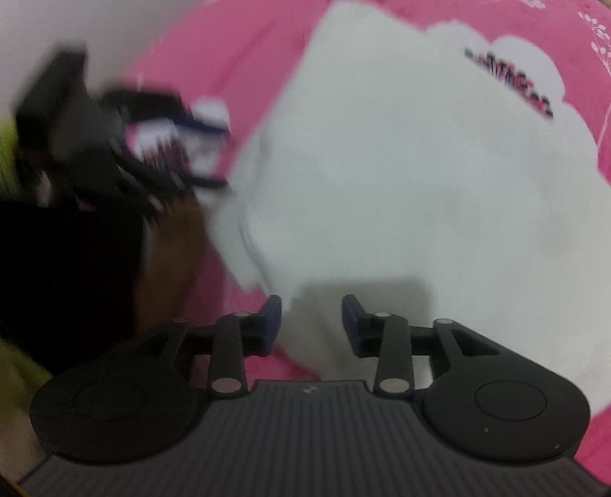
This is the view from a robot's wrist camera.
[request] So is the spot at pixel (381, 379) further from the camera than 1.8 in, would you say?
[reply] Yes
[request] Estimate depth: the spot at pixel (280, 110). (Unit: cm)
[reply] The depth is 21.7 cm.
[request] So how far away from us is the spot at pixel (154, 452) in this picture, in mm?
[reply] The camera is 34 mm from the spot at pixel (154, 452).
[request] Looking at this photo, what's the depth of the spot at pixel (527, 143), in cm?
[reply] The camera is 16.6 cm from the spot at pixel (527, 143).
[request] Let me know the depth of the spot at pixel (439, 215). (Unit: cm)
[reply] That's 17.4 cm.
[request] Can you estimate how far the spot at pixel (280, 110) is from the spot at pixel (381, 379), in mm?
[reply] 217 mm
